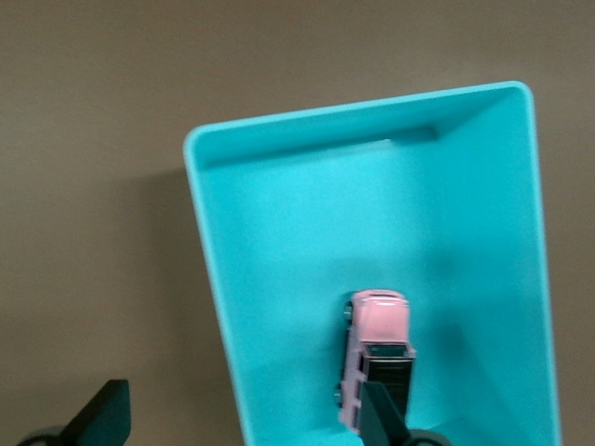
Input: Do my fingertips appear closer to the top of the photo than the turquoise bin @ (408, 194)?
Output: no
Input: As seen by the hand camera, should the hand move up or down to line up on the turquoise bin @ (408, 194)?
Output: up
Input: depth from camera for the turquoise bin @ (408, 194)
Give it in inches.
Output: 13.6
